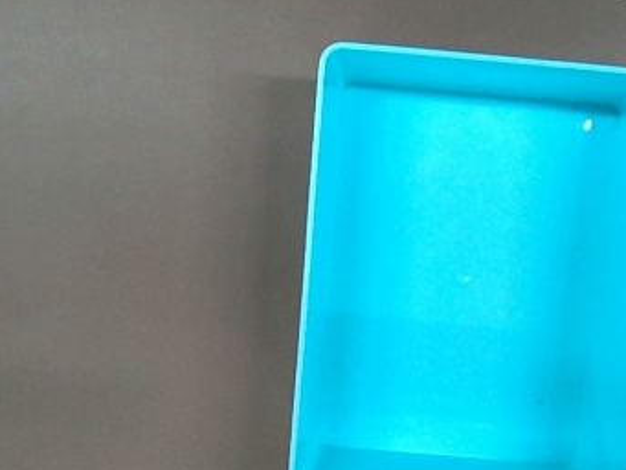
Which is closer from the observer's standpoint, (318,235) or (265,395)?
(318,235)

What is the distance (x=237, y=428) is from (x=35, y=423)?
0.171 metres

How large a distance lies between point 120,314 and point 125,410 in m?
0.081

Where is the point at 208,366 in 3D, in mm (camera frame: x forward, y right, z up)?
(592, -86, -109)

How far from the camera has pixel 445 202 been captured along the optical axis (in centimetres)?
56.4

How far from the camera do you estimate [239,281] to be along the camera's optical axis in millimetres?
584

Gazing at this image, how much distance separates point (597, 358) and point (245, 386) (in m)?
0.283

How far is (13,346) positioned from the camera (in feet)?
1.984

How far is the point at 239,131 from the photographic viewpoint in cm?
57.6

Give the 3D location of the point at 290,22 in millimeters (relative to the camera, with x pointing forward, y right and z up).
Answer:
(566, -16, 164)

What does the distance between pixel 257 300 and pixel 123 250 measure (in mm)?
116

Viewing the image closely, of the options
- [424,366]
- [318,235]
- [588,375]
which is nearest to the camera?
[318,235]

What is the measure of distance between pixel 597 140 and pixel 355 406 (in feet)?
0.951

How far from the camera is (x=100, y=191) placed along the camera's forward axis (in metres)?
0.589

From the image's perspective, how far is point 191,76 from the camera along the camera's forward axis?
576 mm

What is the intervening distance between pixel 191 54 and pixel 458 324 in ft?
0.988

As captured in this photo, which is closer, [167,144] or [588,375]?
[588,375]

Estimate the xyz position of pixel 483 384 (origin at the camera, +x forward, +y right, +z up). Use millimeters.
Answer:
(570, 140, -123)

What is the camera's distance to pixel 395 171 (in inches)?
22.27

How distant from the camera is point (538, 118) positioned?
553mm

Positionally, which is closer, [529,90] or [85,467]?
[529,90]

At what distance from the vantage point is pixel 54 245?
0.596 metres

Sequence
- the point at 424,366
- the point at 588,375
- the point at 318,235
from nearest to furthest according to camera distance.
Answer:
1. the point at 318,235
2. the point at 588,375
3. the point at 424,366
